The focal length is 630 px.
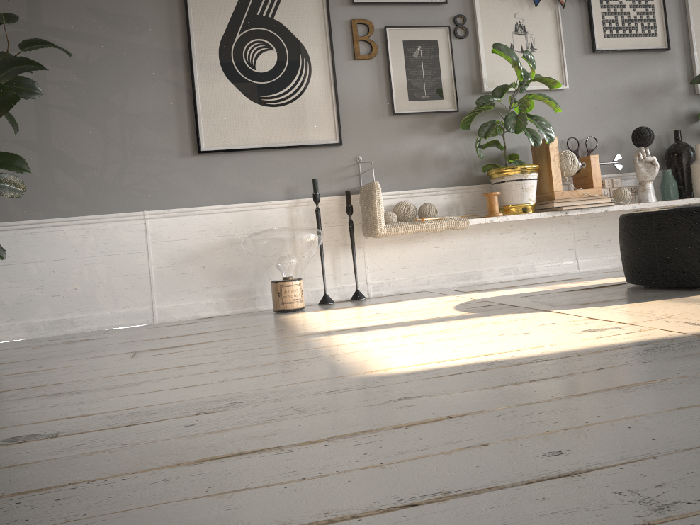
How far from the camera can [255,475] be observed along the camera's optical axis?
3.15ft

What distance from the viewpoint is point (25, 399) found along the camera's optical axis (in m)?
1.69

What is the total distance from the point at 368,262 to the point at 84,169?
1622 mm

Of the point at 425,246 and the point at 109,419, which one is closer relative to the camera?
the point at 109,419

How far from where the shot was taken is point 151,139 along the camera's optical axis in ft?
11.0

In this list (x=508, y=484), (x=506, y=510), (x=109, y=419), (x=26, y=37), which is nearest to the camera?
(x=506, y=510)

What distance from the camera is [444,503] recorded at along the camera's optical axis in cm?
80

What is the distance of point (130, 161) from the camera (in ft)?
10.9

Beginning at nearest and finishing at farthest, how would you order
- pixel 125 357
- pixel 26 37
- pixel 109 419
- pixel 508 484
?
pixel 508 484, pixel 109 419, pixel 125 357, pixel 26 37

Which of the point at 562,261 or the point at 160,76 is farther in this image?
the point at 562,261

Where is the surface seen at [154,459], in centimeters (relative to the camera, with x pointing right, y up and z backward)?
(-33, -33, -108)

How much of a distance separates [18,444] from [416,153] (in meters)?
2.84

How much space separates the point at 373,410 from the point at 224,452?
304mm

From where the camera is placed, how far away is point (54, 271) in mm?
3257

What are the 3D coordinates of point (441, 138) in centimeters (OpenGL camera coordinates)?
(55, 75, -374)

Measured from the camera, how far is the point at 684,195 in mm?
3965

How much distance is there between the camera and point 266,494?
2.88 feet

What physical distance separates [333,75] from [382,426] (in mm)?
2786

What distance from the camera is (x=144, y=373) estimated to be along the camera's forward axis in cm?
190

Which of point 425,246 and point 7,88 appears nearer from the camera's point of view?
point 7,88

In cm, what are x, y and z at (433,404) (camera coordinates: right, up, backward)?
(16, -27, -123)

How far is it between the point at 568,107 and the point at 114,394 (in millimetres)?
3319

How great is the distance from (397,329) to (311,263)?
1.35m
